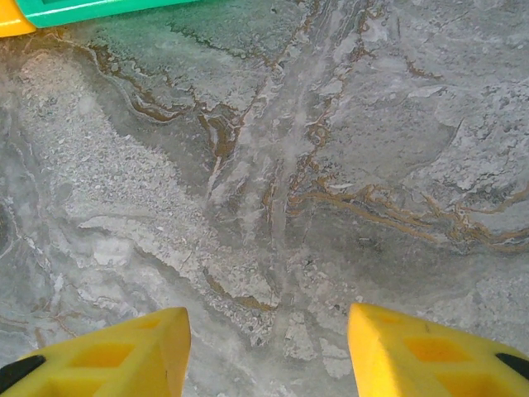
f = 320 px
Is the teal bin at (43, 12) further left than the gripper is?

yes

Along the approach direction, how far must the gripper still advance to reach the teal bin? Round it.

approximately 12 cm

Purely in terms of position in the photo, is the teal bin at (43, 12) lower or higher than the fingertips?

higher

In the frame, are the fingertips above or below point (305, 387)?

above

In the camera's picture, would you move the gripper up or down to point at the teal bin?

up

